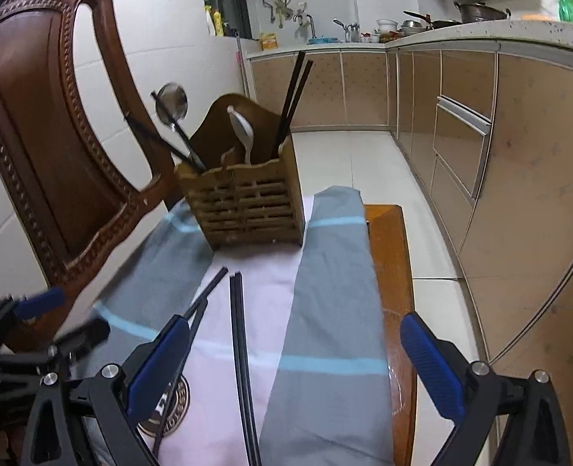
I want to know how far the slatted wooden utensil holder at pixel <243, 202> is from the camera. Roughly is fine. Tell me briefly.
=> Depth: 31cm.
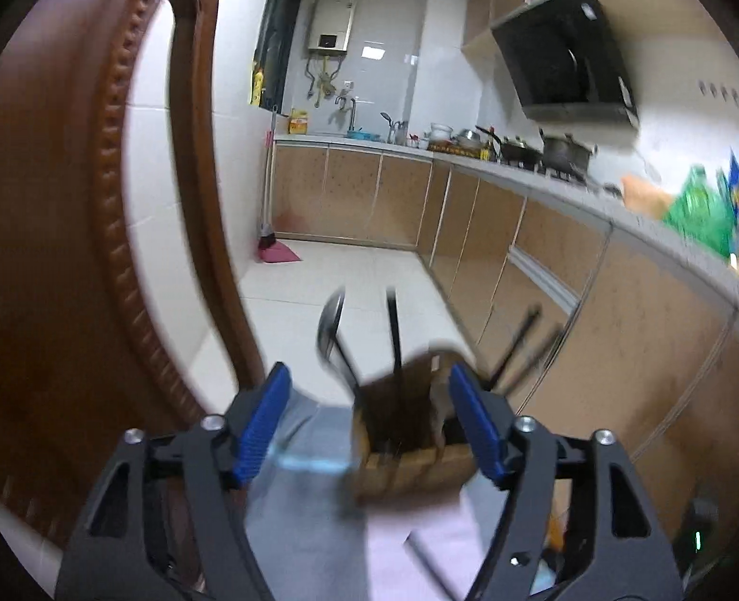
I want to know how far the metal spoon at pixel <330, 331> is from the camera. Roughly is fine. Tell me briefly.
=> Depth: 22cm.
